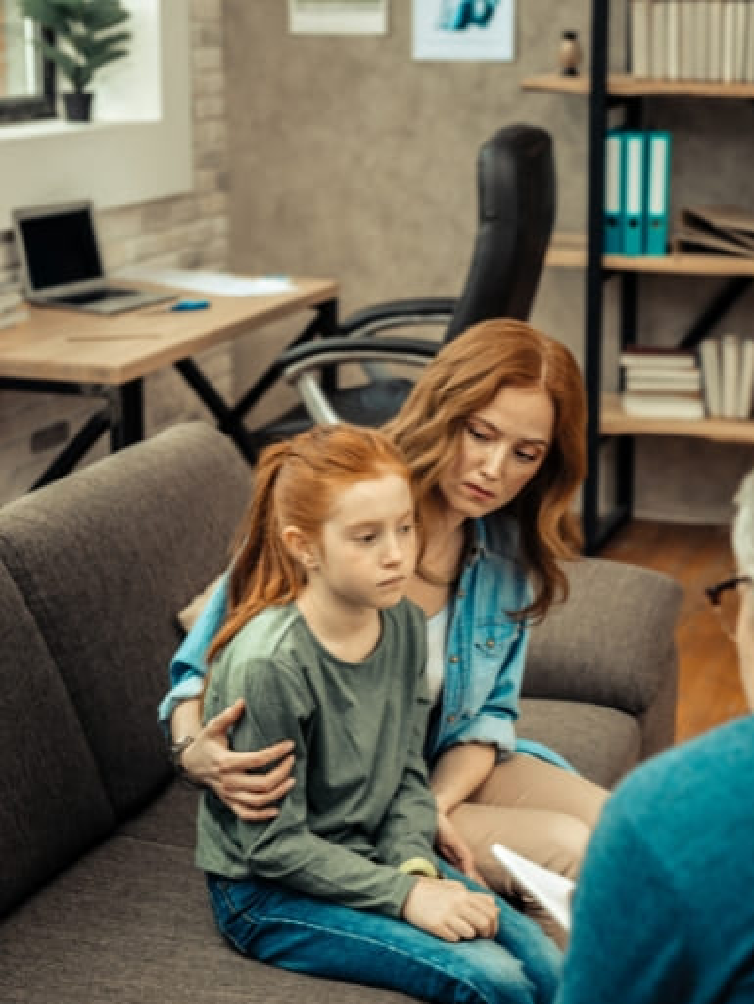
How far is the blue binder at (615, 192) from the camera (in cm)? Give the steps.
Opposite edges: (615, 130), (612, 255)
Physical span ≈ 33.0 cm
Span in the image = √((615 - 612)² + (255 - 130)²) = 125 px
Focal length ≈ 1660 px
Depth = focal length × physical span / span in the image = 1660 × 33.0 / 125 = 438.2 cm
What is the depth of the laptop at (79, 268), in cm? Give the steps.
Opposite edges: (25, 294), (174, 295)
Physical span ≈ 35.9 cm
Span in the image = √((174 - 25)² + (295 - 294)²) = 149 px
Depth = focal length × physical span / span in the image = 1660 × 35.9 / 149 = 400.0 cm
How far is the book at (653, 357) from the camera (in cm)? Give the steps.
Opposite edges: (619, 358), (697, 358)
Physical span ≈ 21.4 cm
Span in the image = 697 - 619 = 78 px
Depth = focal length × physical span / span in the image = 1660 × 21.4 / 78 = 455.4 cm
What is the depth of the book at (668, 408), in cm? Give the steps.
Opposite edges: (621, 405), (704, 408)
Physical span ≈ 22.7 cm
Span in the image = √((704 - 621)² + (408 - 405)²) = 83 px
Depth = focal length × physical span / span in the image = 1660 × 22.7 / 83 = 454.0 cm
